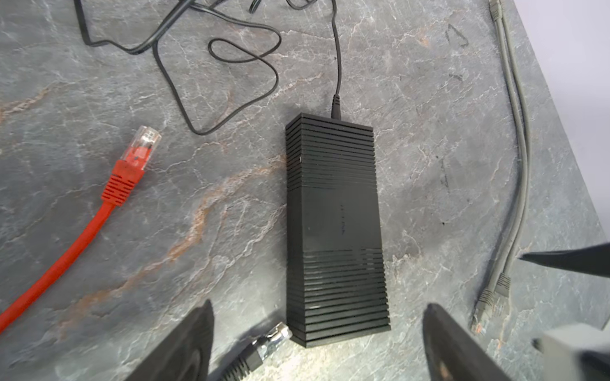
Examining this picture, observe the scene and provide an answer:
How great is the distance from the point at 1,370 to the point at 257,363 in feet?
0.378

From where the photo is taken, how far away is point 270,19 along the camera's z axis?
0.227 metres

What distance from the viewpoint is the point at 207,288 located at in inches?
6.89

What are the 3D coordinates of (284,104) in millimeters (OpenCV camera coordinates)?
(-16, -65, 219)

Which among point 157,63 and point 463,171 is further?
point 463,171

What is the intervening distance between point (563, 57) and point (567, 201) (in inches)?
9.64

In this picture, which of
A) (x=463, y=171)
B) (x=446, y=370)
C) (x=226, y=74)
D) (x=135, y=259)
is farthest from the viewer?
(x=463, y=171)

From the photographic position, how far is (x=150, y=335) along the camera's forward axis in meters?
0.159

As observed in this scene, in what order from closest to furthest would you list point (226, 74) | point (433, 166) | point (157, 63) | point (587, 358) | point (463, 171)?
point (587, 358) < point (157, 63) < point (226, 74) < point (433, 166) < point (463, 171)

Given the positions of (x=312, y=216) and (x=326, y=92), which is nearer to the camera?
(x=312, y=216)

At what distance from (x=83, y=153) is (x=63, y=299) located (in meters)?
0.071

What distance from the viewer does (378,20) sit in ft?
0.952

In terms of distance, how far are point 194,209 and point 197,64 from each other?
3.77 inches

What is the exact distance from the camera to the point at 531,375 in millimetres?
298

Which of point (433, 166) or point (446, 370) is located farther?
point (433, 166)

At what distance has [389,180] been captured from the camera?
0.841 ft

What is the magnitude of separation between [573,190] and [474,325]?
1.096ft

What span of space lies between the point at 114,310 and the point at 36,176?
0.077m

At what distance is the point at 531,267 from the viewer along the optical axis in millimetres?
335

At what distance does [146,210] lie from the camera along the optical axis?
16.6 centimetres

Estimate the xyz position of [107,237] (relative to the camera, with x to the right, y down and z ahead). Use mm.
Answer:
(-107, 24, 156)

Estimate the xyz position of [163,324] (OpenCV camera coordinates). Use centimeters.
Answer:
(-7.8, 6.9, 16.2)

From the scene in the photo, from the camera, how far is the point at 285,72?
22.5 cm
